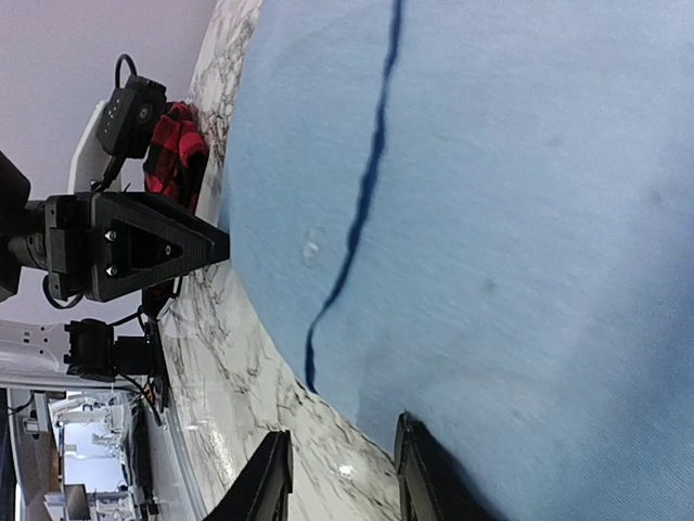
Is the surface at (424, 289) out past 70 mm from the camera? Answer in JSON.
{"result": true}

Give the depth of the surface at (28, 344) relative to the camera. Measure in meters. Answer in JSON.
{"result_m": 0.377}

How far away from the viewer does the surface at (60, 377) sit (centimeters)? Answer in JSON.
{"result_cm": 64.7}

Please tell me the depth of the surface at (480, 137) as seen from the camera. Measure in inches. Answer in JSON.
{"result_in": 3.2}

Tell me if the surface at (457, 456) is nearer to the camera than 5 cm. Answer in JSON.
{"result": false}

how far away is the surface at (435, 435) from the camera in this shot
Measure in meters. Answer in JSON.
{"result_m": 0.084}

